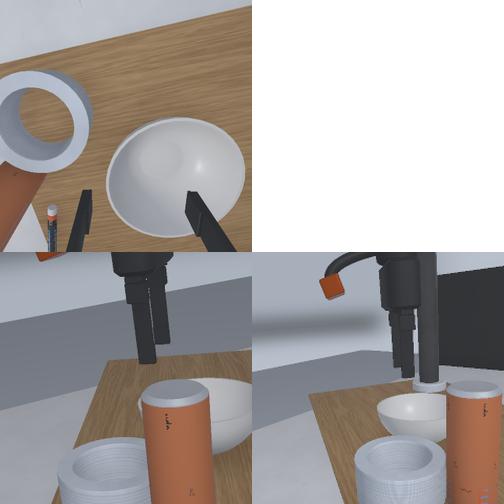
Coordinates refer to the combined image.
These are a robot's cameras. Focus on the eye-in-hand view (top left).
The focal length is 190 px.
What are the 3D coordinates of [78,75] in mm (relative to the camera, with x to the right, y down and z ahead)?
(-55, -58, 218)

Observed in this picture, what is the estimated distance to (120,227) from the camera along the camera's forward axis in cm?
29.0

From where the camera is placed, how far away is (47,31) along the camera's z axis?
0.204 m

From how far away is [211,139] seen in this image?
0.730ft

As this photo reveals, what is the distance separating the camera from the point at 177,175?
0.263m

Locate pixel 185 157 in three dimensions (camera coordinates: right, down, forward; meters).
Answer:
(0.076, 0.041, 0.256)

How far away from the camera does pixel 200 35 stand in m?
0.217

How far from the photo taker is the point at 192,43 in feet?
0.718

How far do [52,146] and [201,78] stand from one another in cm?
19.4

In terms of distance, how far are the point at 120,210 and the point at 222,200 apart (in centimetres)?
11.5

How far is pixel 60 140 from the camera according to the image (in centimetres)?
24.1

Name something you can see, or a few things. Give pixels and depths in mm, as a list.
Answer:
- bowl [171,172]: 262 mm
- marker [52,228]: 266 mm

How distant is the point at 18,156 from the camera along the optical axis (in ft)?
0.630
